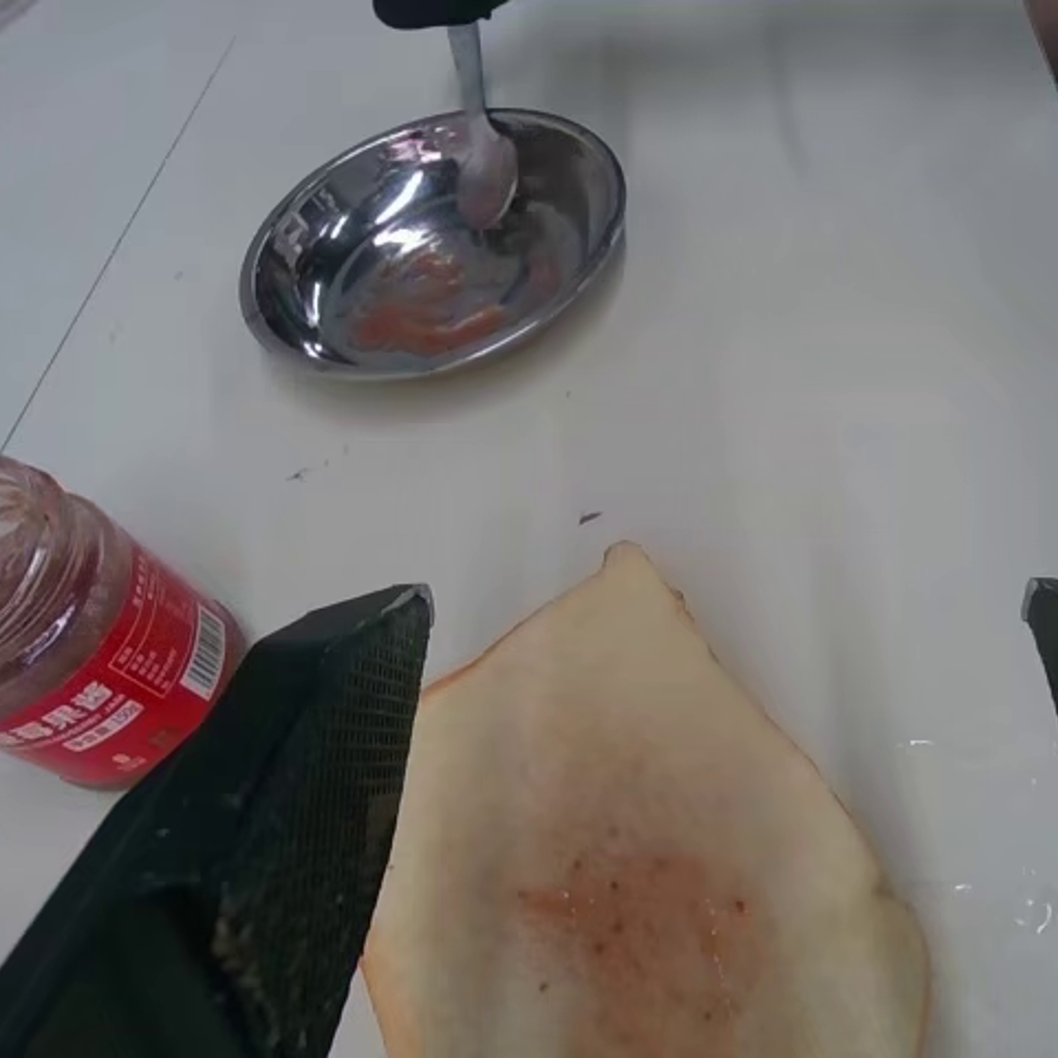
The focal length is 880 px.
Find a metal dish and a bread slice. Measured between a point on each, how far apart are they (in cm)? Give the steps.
Metal dish: at (366, 281), depth ≈ 31.8 cm
Bread slice: at (627, 876), depth ≈ 18.4 cm
Gap across the image ≈ 19.3 cm
Depth gap = 31.8 − 18.4 = 13.4 cm
Straight-line distance = √(gap across the image² + depth gap²) = √(19.3² + 13.4²) = 23.5 cm
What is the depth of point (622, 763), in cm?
19.8
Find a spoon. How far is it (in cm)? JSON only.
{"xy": [490, 155], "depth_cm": 32.6}
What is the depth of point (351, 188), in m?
0.326
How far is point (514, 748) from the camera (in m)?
0.204
